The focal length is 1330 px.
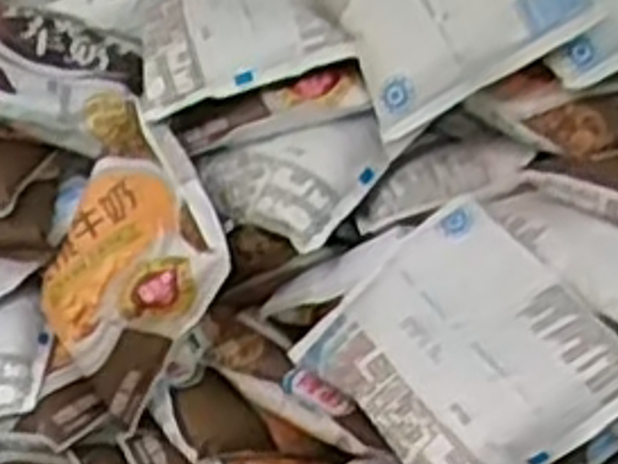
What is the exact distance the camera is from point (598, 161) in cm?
53.9

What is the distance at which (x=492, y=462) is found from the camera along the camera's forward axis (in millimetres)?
465

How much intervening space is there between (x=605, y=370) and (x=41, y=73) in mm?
295

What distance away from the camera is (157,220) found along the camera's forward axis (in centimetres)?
54.8

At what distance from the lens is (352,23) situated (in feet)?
1.925

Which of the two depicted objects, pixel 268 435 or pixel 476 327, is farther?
pixel 268 435

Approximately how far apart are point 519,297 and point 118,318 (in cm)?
15.8

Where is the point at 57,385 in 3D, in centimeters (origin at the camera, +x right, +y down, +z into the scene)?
(-10.7, 6.5, 55.6)

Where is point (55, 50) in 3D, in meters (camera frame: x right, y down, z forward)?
(-0.121, -0.086, 0.633)

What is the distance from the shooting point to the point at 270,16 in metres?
0.602

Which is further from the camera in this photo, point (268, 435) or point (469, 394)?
point (268, 435)

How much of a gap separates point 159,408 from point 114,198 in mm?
92

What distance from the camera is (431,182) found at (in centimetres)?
58.3

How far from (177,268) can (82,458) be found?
4.01 inches

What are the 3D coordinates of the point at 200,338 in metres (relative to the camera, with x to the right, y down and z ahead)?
(-0.047, 0.046, 0.569)

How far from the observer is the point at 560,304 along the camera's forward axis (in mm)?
492

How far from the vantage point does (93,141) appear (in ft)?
1.933

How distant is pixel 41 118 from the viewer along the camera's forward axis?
1.930 ft

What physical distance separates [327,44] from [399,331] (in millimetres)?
143

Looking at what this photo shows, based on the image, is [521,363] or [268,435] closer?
[521,363]

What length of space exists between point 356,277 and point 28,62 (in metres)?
0.189
